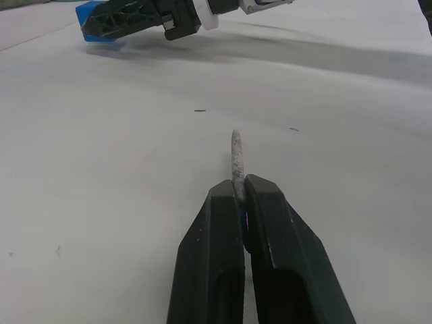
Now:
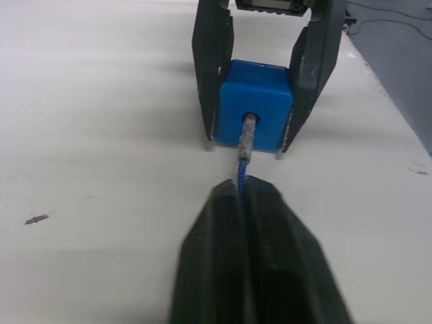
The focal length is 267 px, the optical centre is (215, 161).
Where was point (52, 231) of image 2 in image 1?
[205, 119]
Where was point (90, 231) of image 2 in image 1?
[224, 122]
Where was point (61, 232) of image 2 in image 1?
[209, 120]
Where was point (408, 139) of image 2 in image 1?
out of view
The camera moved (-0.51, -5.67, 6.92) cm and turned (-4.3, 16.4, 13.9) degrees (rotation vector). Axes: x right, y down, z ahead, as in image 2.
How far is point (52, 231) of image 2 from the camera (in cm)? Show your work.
In image 1: (205, 119)
Lens distortion: small
With the camera's turn undone = (205, 119) rotated by (4.3, -16.4, -13.9) degrees = (112, 109)
Parallax in y = 109 - 231 = -122 px
Pixels from centre = 109 - 161 = -52 px
Depth = (focal length * move down - pixels from centre * move ahead) / parallax = (267 * (-5.67) - (-52) * 6.92) / (-122) = (-1513.89 - (-359.84)) / (-122) = -1154.05 / (-122) = 9.5 cm
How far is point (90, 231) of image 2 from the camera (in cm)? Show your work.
In image 1: (224, 122)
Lens distortion: small
With the camera's turn undone = (224, 122) rotated by (4.3, -16.4, -13.9) degrees = (134, 108)
Parallax in y = 108 - 231 = -123 px
Pixels from centre = 108 - 161 = -53 px
Depth = (focal length * move down - pixels from centre * move ahead) / parallax = (267 * (-5.67) - (-53) * 6.92) / (-123) = (-1513.89 - (-366.76)) / (-123) = -1147.13 / (-123) = 9.3 cm
